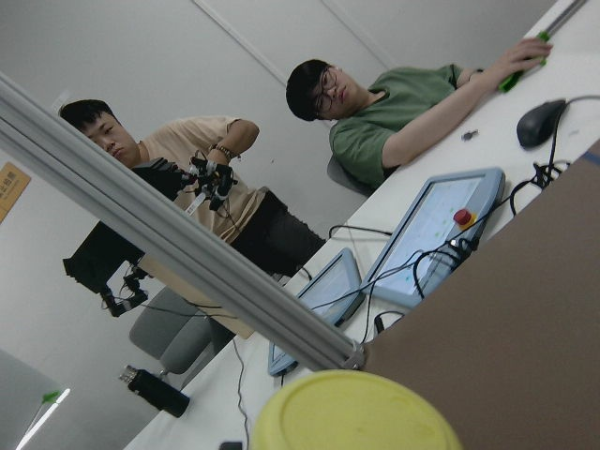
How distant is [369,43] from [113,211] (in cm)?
203.3

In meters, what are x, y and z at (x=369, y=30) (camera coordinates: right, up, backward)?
(0.350, 0.983, -2.206)

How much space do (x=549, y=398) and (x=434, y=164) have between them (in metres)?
0.763

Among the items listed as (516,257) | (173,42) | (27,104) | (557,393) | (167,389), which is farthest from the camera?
(173,42)

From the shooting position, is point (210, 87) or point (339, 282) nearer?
point (339, 282)

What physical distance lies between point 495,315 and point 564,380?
11.1 cm

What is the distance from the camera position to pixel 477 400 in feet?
1.379

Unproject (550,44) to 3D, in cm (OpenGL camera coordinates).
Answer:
(54.8, 39.3, -94.8)

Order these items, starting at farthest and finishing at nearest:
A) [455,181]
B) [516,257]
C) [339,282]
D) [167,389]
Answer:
[167,389] → [339,282] → [455,181] → [516,257]

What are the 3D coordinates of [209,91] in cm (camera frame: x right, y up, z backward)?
(-48.0, 69.3, -227.3)

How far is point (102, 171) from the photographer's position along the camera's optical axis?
1.588 feet

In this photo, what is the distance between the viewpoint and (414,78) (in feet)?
4.803

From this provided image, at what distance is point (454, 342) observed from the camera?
0.492m

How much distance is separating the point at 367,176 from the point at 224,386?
0.743 m

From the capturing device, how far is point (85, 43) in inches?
84.80

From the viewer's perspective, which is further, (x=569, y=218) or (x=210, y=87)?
(x=210, y=87)

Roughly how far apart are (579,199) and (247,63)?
201.8 centimetres

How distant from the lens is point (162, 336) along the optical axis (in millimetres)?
2600

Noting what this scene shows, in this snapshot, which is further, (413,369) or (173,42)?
(173,42)

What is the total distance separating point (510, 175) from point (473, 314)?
1.301 ft

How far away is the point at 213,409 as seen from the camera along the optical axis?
1.181m

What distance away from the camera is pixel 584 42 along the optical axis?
87.0 centimetres

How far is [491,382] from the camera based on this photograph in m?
0.419
